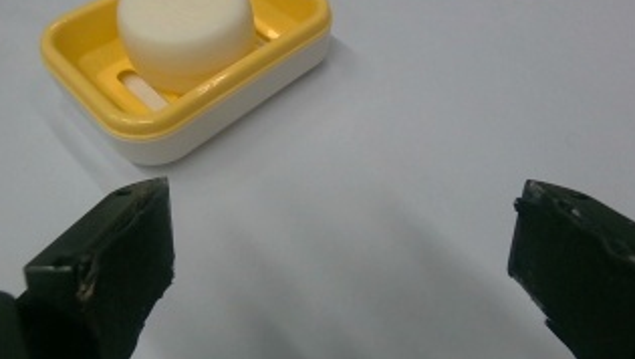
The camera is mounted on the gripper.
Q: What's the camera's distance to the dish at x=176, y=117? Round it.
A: 18 cm
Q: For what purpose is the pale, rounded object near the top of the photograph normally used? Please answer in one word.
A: Washing
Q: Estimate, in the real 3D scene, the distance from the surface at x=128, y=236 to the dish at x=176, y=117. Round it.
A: 12 cm
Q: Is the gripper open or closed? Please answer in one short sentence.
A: The gripper is open.
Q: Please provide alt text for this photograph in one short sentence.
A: A cream bar of soap rests in a yellow and white soap dish on a pale surface, with dark gripper fingers in the foreground.
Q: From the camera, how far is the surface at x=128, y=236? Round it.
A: 7 cm
